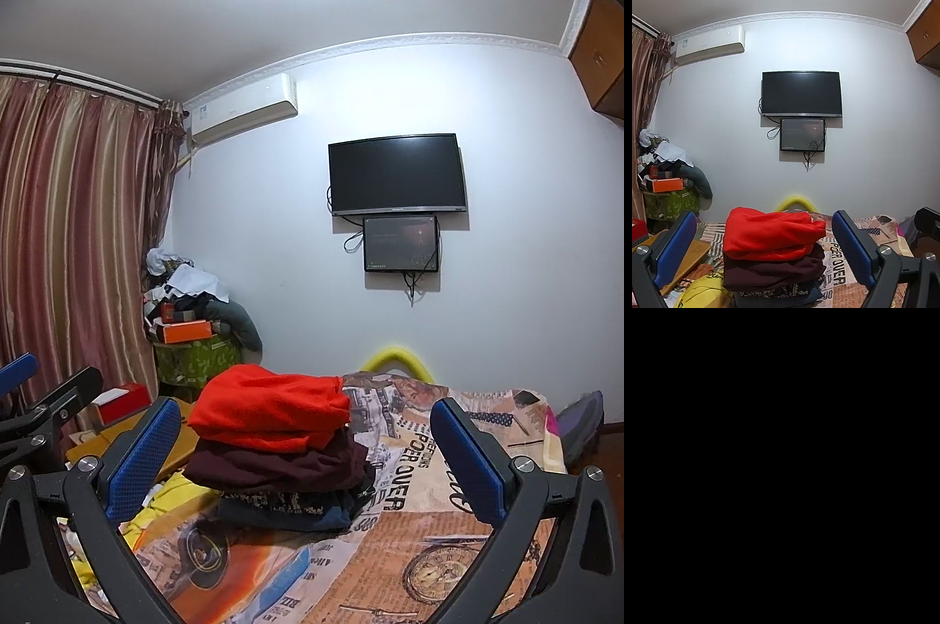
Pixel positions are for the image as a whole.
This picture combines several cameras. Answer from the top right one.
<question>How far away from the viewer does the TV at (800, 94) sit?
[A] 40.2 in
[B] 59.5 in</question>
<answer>B</answer>
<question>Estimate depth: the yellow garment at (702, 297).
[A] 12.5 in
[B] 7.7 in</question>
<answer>A</answer>
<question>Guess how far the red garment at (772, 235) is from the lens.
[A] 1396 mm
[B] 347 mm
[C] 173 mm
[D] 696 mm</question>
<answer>B</answer>
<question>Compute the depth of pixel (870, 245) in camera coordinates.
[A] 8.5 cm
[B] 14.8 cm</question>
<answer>A</answer>
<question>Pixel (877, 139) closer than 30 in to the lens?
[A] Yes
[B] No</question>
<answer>B</answer>
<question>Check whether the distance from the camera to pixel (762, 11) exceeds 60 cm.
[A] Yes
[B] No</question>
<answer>A</answer>
